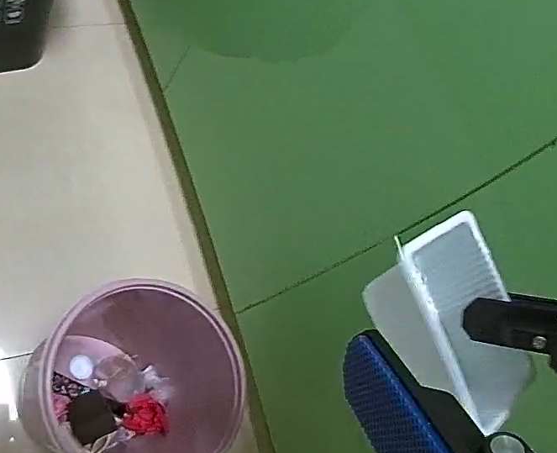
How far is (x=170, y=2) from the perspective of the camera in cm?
76.7

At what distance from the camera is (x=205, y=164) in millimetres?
782

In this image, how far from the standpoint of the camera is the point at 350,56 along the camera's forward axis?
1.601 ft

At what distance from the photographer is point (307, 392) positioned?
0.66 meters

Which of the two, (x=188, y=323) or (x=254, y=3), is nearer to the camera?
(x=188, y=323)

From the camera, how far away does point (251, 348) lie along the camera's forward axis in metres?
0.76

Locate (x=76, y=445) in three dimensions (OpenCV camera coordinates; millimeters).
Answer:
(-231, 273, 555)

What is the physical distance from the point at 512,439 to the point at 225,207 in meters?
0.68

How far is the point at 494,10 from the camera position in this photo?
1.143 feet

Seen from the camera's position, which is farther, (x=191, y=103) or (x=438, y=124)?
(x=191, y=103)

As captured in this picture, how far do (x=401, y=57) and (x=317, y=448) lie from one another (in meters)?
0.49

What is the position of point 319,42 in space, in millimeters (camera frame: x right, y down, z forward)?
(50, -190, 519)

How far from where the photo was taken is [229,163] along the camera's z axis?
0.72 m

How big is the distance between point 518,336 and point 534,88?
8.96 inches

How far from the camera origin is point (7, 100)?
0.78 m

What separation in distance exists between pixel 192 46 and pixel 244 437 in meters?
0.62

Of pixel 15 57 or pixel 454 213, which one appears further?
pixel 15 57

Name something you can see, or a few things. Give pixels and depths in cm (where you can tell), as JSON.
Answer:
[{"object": "tray", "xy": [459, 293]}, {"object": "pink waste basket", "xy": [207, 436], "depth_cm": 52.3}]
